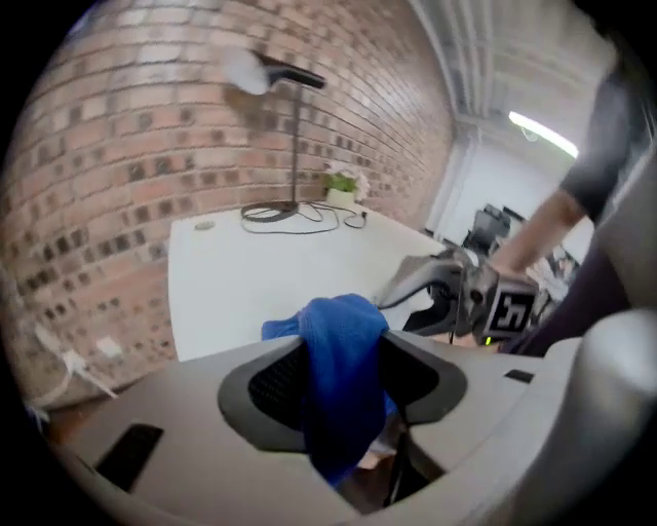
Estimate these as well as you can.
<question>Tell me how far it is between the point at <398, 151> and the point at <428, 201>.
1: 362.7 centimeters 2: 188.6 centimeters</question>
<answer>2: 188.6 centimeters</answer>
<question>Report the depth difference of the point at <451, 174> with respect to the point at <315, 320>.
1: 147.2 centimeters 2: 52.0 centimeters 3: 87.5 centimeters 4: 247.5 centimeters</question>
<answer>4: 247.5 centimeters</answer>
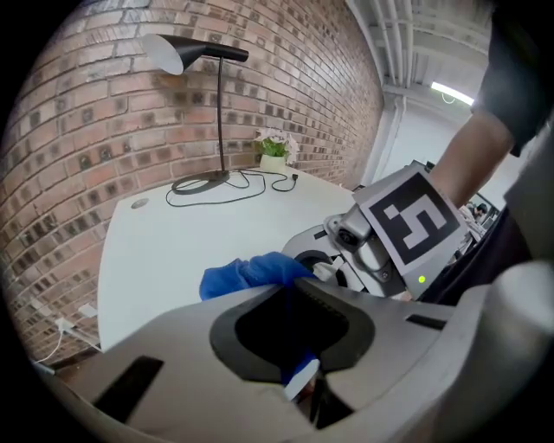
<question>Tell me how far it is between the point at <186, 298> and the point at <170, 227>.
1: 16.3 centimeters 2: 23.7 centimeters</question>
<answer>1: 16.3 centimeters</answer>
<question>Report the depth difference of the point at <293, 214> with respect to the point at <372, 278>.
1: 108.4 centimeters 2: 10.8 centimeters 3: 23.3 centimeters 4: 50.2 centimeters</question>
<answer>3: 23.3 centimeters</answer>
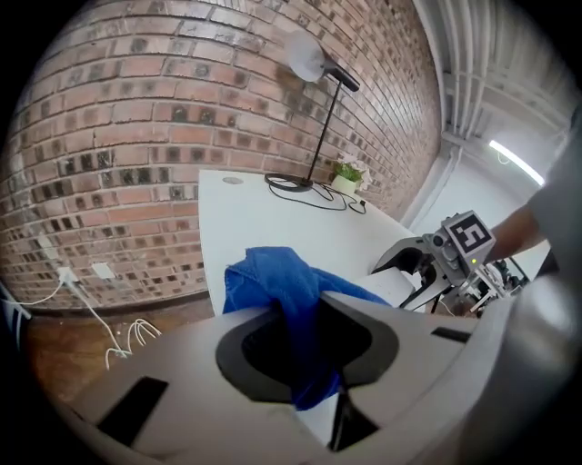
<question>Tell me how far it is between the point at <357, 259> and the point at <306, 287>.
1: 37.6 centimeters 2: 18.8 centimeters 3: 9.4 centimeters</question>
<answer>2: 18.8 centimeters</answer>
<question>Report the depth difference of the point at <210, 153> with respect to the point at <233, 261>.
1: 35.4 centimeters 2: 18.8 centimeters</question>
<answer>2: 18.8 centimeters</answer>
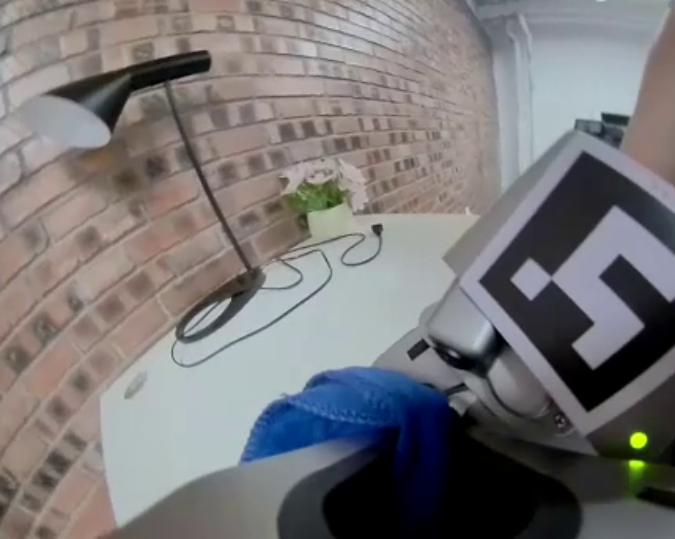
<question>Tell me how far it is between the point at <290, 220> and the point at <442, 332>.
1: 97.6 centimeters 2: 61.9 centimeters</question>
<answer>2: 61.9 centimeters</answer>
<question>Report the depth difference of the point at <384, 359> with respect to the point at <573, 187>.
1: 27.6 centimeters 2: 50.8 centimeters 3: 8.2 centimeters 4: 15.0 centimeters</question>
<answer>3: 8.2 centimeters</answer>
